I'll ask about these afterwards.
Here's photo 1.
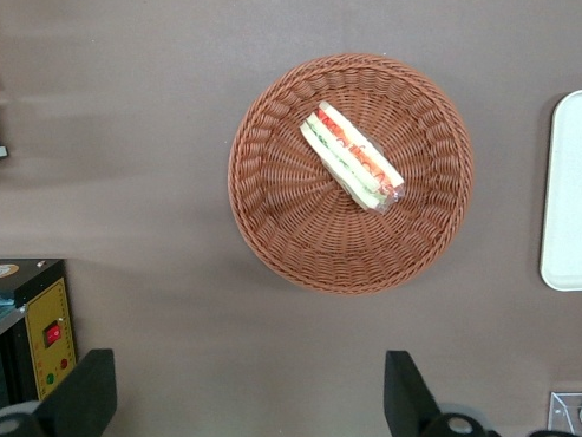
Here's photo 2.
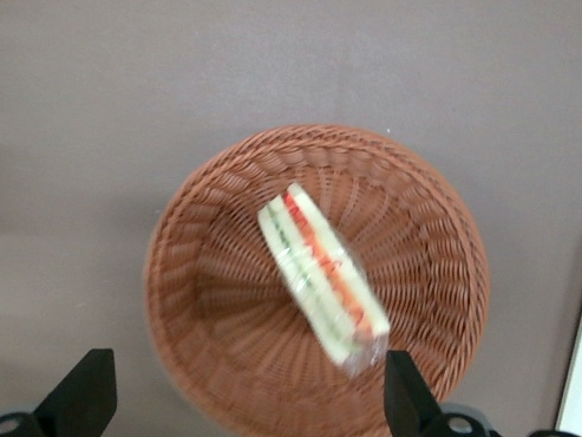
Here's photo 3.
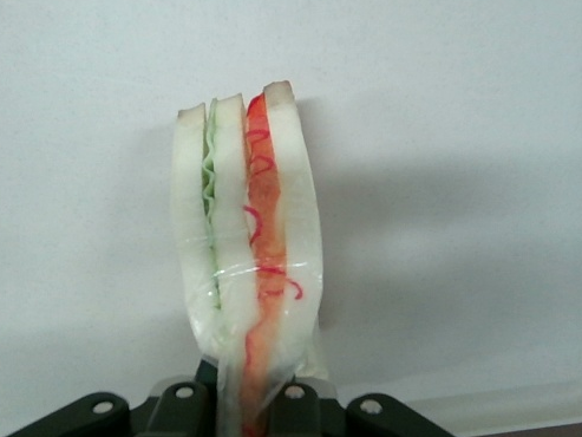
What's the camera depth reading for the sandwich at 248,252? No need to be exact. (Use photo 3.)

5 inches

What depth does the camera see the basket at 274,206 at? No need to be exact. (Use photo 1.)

24 inches

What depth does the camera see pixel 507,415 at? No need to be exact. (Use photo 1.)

27 inches

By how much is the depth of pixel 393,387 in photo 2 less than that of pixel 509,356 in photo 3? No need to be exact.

4 inches

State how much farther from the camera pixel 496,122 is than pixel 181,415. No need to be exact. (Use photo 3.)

4 inches

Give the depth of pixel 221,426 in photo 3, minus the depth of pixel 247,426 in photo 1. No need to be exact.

-23 inches

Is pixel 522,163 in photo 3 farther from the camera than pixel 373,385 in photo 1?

no

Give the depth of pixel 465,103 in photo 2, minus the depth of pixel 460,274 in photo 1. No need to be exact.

-9 inches

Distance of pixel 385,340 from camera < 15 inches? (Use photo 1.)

no

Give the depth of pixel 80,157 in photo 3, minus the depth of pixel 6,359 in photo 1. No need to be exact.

-12 inches

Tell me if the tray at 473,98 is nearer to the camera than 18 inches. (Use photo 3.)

yes

